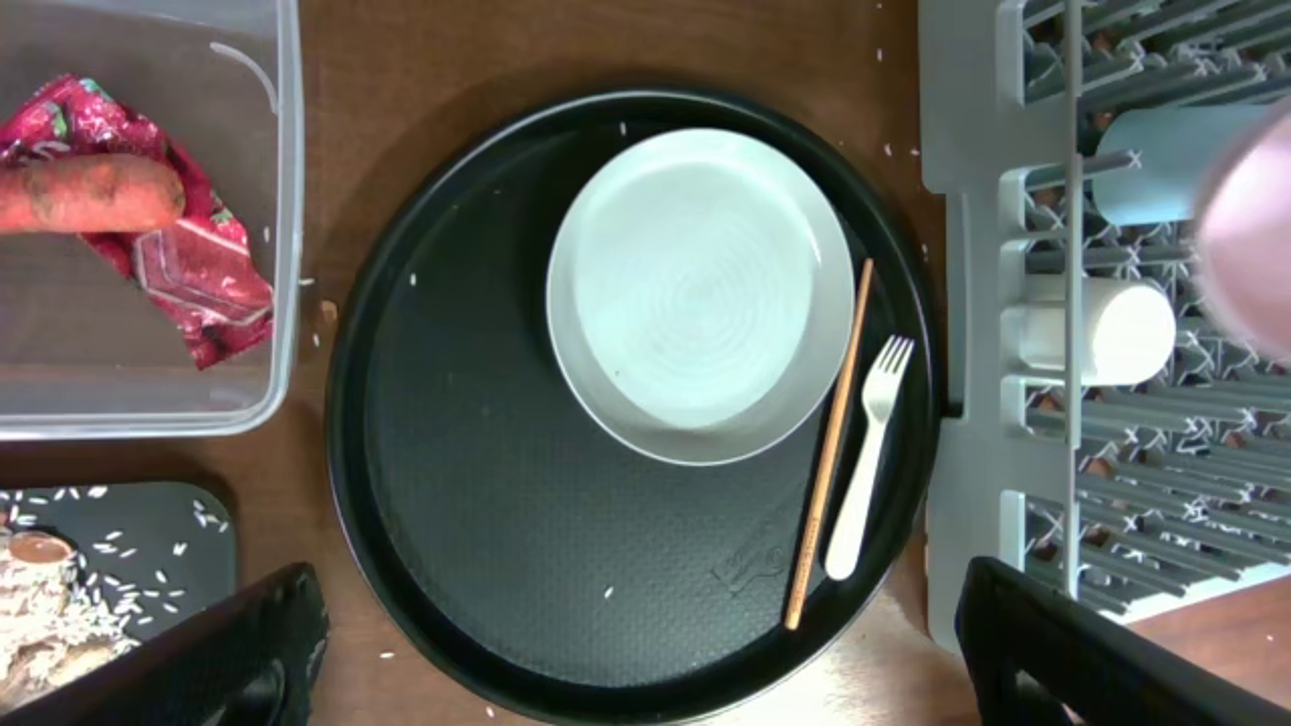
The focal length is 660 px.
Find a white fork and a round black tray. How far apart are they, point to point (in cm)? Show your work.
White fork: pixel (884, 376), depth ~ 42.2 cm
Round black tray: pixel (575, 563), depth ~ 37.1 cm
Offset in the image plane ~ 22.0 cm
Depth offset = 42.2 - 37.1 = 5.1 cm
Straight-line distance = sqrt(offset in the image plane**2 + depth offset**2) = sqrt(22.0**2 + 5.1**2) = 22.6 cm
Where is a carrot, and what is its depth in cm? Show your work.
Pixel: (109, 192)
Opposite edges: (91, 156), (93, 231)
Size in pixels = sqrt((93 - 91)**2 + (231 - 156)**2) = 75 px
Physical size ~ 3.0 cm
Distance = focal length * physical size / size in pixels = 660 * 3.0 / 75 = 26.4 cm
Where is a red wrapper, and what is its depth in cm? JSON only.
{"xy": [186, 261], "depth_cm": 29.2}
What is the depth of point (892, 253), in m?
0.409
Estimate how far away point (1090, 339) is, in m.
0.356
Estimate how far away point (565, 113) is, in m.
0.336
